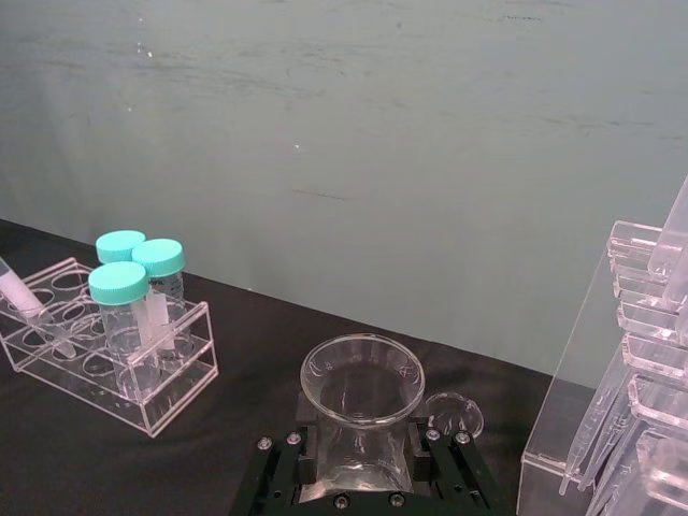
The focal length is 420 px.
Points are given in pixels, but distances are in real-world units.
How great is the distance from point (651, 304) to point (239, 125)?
770 millimetres

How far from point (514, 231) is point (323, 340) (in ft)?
1.43

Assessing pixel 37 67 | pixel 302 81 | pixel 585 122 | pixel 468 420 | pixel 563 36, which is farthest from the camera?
pixel 37 67

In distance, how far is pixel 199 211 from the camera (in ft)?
3.14

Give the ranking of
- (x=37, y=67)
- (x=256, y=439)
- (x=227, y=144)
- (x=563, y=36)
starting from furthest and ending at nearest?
(x=37, y=67) → (x=227, y=144) → (x=563, y=36) → (x=256, y=439)

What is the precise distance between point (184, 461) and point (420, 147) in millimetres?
569

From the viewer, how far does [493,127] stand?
2.081 ft

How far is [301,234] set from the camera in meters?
0.88

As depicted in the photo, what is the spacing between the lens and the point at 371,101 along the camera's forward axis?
0.69 metres

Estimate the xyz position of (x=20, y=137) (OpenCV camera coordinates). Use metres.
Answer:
(-0.827, -0.315, 1.079)

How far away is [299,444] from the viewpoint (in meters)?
0.13

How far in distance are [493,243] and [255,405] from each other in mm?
528

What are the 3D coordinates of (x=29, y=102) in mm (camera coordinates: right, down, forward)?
(-748, -375, 1004)

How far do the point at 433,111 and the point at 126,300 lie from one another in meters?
0.55

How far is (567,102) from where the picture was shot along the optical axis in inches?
22.91

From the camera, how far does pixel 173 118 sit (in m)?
0.86

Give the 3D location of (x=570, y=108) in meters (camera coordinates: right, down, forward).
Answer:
(0.317, -0.210, 0.583)

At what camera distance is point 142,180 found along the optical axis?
0.98 meters

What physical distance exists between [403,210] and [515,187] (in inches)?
7.49

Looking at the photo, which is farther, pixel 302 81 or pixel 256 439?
pixel 302 81

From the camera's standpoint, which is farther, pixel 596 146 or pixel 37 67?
pixel 37 67

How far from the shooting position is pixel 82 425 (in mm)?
313

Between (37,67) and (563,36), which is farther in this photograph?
(37,67)
